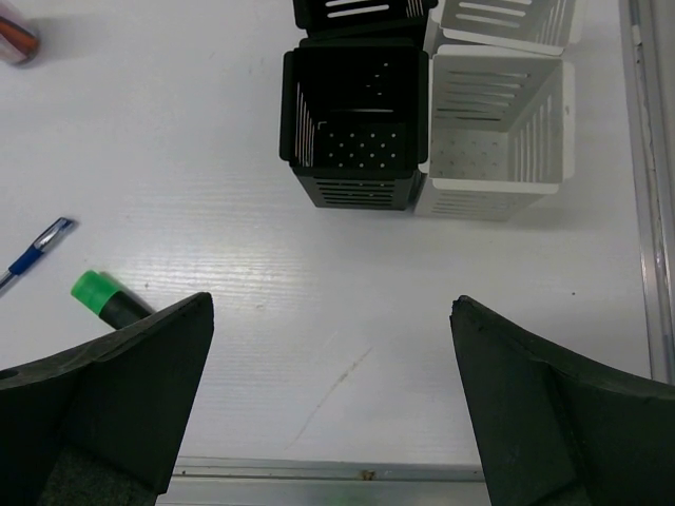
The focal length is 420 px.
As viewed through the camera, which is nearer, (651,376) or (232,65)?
(651,376)

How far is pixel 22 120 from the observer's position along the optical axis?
37.4 cm

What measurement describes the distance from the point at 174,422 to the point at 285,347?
0.708 ft

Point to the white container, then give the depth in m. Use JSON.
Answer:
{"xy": [495, 132], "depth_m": 0.336}

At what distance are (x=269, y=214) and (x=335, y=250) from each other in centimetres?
6.3

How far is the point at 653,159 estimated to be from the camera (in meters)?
0.328

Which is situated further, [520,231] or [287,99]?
[520,231]

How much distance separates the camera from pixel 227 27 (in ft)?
1.209

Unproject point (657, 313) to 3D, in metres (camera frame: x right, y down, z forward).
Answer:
(0.237, 0.049, 0.312)

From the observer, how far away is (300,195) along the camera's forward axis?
345mm

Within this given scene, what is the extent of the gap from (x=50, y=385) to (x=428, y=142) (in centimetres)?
20.6

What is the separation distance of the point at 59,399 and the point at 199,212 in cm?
29.4

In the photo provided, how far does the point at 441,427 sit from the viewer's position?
1.034 feet

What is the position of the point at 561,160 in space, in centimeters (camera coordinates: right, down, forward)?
(11.9, -5.0, 22.9)

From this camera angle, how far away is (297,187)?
0.346m

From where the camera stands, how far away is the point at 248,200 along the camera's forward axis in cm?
34.8

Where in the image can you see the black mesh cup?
(355,124)

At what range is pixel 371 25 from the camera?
24.5 cm

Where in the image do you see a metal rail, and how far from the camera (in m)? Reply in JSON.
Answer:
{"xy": [643, 191], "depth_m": 0.325}

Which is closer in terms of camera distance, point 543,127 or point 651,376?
point 543,127

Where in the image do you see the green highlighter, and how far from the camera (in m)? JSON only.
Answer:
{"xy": [105, 297], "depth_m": 0.332}
